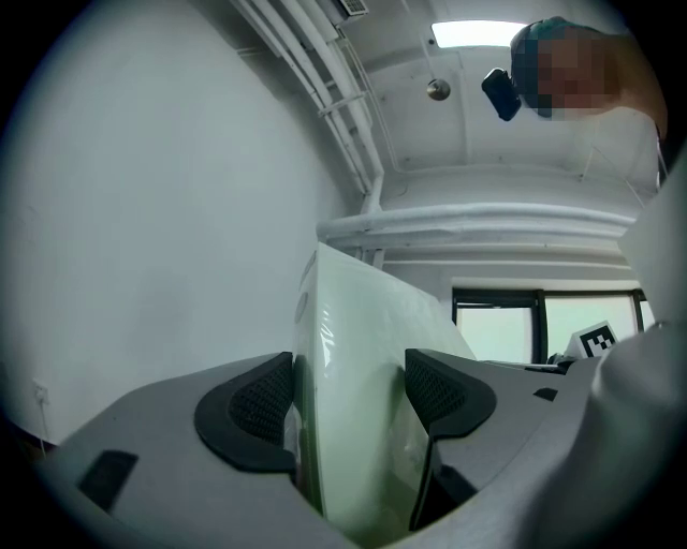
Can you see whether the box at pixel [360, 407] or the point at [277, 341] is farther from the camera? the point at [277, 341]
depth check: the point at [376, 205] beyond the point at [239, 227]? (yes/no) yes
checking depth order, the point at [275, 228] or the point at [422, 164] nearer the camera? the point at [275, 228]
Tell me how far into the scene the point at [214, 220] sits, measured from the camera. 67.1 cm
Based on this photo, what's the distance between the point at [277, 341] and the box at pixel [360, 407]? 118.0 cm
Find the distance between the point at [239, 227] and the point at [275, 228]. 25.0 cm
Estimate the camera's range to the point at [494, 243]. 100.6 cm
